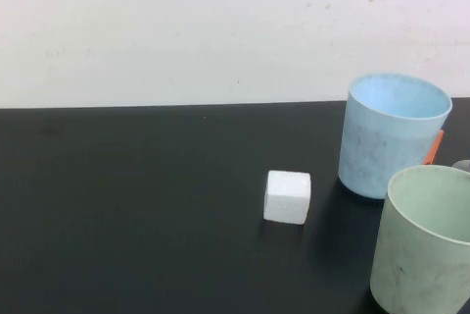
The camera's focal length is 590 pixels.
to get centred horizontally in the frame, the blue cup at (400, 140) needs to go left.
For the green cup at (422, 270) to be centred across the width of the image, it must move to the left.
